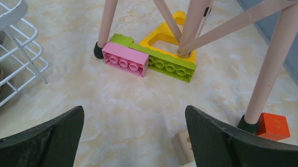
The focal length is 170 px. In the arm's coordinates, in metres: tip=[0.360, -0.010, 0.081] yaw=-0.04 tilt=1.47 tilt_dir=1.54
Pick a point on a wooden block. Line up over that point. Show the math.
Wooden block: at (182, 148)
Where the gripper would land: (136, 134)
Error right in the picture ≈ 0.047 m
Error up in the picture ≈ -0.023 m
Picture right, in the arm's axes = (cos(yaw), sin(yaw)) = (cos(-0.04), sin(-0.04)) = (0.999, -0.040)
Picture up, in the arm's axes = (-sin(yaw), cos(yaw)) = (0.040, 0.999)
Move = error right × picture right + error up × picture up = 0.047 × (0.999, -0.040) + (-0.023) × (0.040, 0.999) = (0.046, -0.025) m
New position = tip + move = (0.360, -0.010) + (0.046, -0.025) = (0.406, -0.035) m
Length of the move = √(0.046² + (-0.025)²) = 0.052 m
Already lined up (within 0.02 m)? 0.052 ≥ 0.02, so no
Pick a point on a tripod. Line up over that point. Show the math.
Tripod: at (108, 19)
Where the gripper would land: (136, 134)
Error right in the picture ≈ -0.035 m
Error up in the picture ≈ 0.117 m
Picture right, in the arm's axes = (cos(yaw), sin(yaw)) = (cos(-0.04), sin(-0.04)) = (0.999, -0.040)
Picture up, in the arm's axes = (-sin(yaw), cos(yaw)) = (0.040, 0.999)
Move = error right × picture right + error up × picture up = -0.035 × (0.999, -0.040) + 0.117 × (0.040, 0.999) = (-0.030, 0.118) m
New position = tip + move = (0.360, -0.010) + (-0.030, 0.118) = (0.330, 0.108) m
Length of the move = √((-0.030)² + 0.118²) = 0.122 m
Already lined up (within 0.02 m)? 0.122 ≥ 0.02, so no
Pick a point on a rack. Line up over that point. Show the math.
Rack: at (17, 10)
Where the gripper would land: (136, 134)
Error right in the picture ≈ -0.105 m
Error up in the picture ≈ 0.072 m
Picture right, in the arm's axes = (cos(yaw), sin(yaw)) = (cos(-0.04), sin(-0.04)) = (0.999, -0.040)
Picture up, in the arm's axes = (-sin(yaw), cos(yaw)) = (0.040, 0.999)
Move = error right × picture right + error up × picture up = -0.105 × (0.999, -0.040) + 0.072 × (0.040, 0.999) = (-0.102, 0.076) m
New position = tip + move = (0.360, -0.010) + (-0.102, 0.076) = (0.258, 0.066) m
Length of the move = √((-0.102)² + 0.076²) = 0.127 m
Already lined up (within 0.02 m)? 0.127 ≥ 0.02, so no
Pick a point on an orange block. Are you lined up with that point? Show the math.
Orange block: at (273, 126)
Where the gripper would land: (136, 134)
Error right in the picture ≈ 0.152 m
Error up in the picture ≈ 0.000 m
Picture right, in the arm's axes = (cos(yaw), sin(yaw)) = (cos(-0.04), sin(-0.04)) = (0.999, -0.040)
Picture up, in the arm's axes = (-sin(yaw), cos(yaw)) = (0.040, 0.999)
Move = error right × picture right + error up × picture up = 0.152 × (0.999, -0.040) + 0.000 × (0.040, 0.999) = (0.152, -0.006) m
New position = tip + move = (0.360, -0.010) + (0.152, -0.006) = (0.512, -0.016) m
Length of the move = √(0.152² + (-0.006)²) = 0.152 m
Lined up (within 0.02 m)? 0.152 ≥ 0.02, so no
